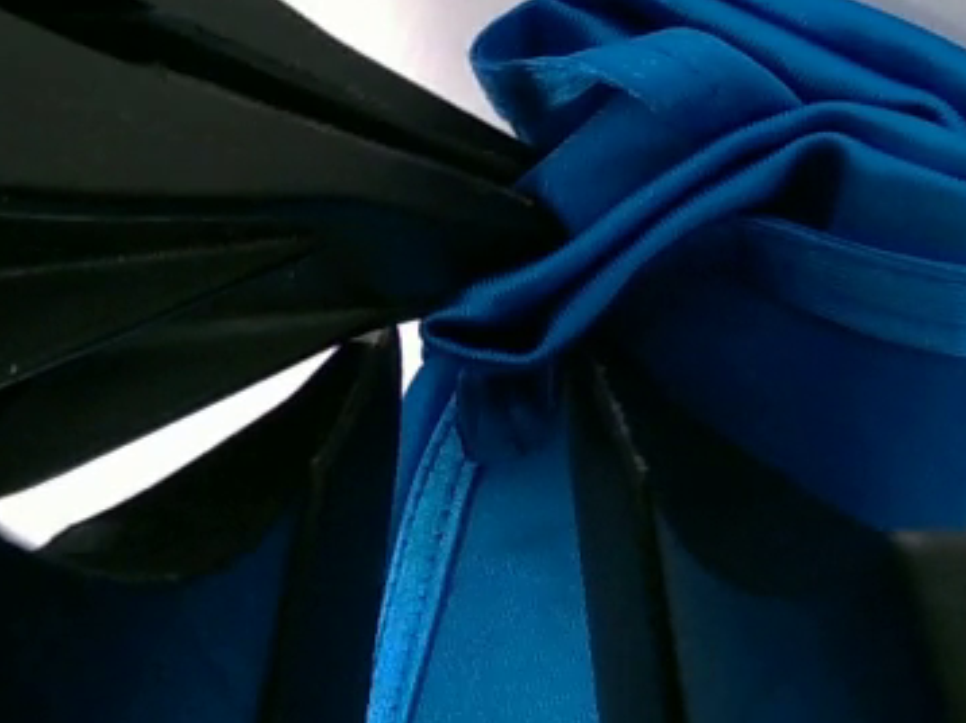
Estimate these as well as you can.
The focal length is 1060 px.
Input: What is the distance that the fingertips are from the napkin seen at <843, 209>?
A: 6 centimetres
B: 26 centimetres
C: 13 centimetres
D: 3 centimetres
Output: A
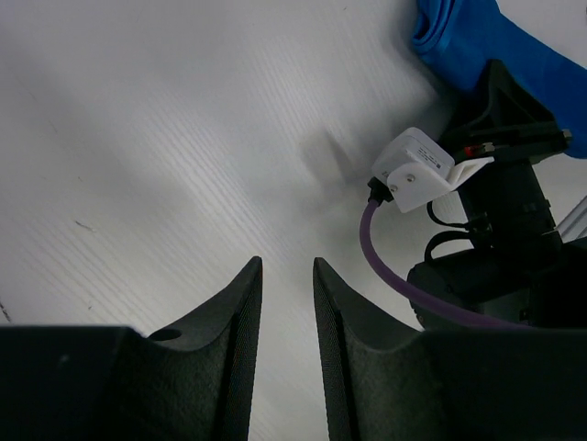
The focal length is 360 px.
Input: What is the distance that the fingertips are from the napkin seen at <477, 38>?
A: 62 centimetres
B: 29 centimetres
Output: B
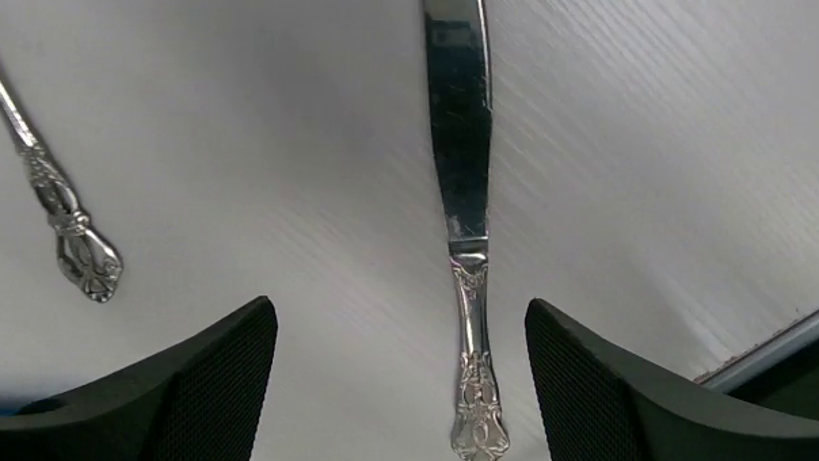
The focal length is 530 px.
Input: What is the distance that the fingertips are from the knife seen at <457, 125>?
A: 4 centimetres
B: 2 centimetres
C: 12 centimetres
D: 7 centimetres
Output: D
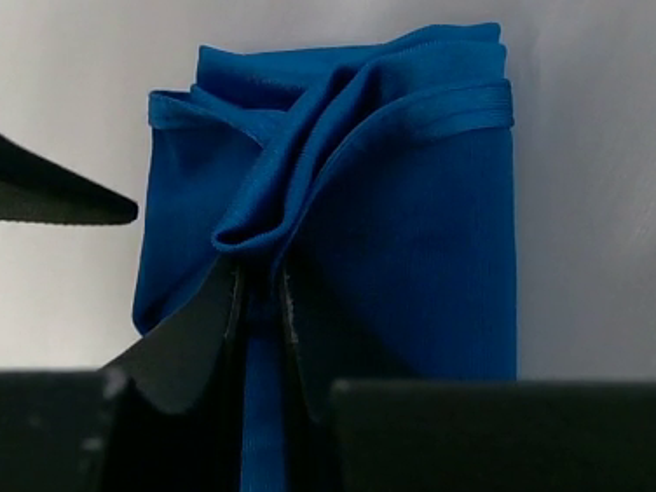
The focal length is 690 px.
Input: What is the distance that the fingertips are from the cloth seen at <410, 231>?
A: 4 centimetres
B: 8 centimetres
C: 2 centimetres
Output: A
